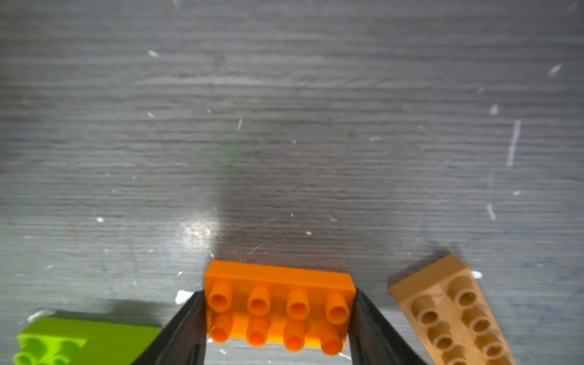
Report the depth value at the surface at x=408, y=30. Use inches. 2.6
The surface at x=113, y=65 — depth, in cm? 7.0
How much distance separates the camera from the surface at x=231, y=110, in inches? 2.9
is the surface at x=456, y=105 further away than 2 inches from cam yes
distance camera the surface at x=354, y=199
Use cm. 8.2
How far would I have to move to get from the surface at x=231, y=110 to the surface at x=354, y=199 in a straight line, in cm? 5.7
